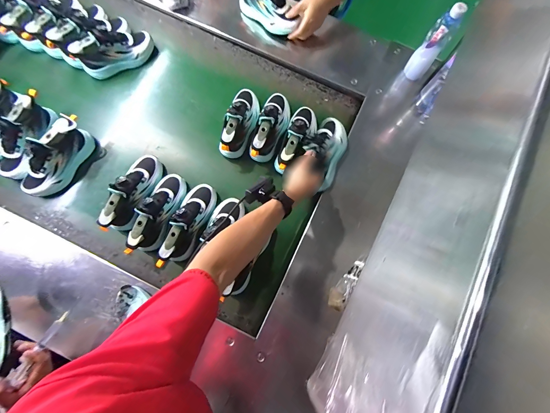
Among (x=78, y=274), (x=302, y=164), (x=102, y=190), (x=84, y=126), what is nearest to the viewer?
(x=302, y=164)

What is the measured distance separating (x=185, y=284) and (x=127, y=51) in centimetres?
84.1

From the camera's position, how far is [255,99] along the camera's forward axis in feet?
2.698

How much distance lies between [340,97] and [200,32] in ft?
1.738

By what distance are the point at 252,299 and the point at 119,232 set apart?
430mm

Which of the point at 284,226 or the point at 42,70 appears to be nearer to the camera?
the point at 284,226

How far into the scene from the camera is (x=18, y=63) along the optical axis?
33.70 inches

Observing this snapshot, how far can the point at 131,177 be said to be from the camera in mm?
690

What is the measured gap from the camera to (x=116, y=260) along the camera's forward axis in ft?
2.380

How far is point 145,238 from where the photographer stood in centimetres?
66.1

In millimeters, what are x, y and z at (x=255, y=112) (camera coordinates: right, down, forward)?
(-60, -291, 802)

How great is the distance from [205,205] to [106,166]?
1.124 ft

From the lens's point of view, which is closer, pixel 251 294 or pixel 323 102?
pixel 251 294

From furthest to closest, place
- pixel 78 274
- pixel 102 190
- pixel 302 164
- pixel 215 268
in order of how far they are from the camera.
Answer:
1. pixel 102 190
2. pixel 78 274
3. pixel 302 164
4. pixel 215 268

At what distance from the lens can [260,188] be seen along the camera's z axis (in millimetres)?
514

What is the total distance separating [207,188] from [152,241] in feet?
0.680

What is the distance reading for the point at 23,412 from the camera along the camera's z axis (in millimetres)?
164

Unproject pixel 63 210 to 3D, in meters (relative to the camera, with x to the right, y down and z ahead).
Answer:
(-0.623, 0.011, 0.760)

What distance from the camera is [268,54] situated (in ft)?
3.008

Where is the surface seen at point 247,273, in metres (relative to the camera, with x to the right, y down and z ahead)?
(-0.071, 0.172, 0.664)

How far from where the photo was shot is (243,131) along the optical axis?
0.745m

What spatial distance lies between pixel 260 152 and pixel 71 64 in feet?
2.224

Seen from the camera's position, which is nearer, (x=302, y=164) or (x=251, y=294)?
(x=302, y=164)
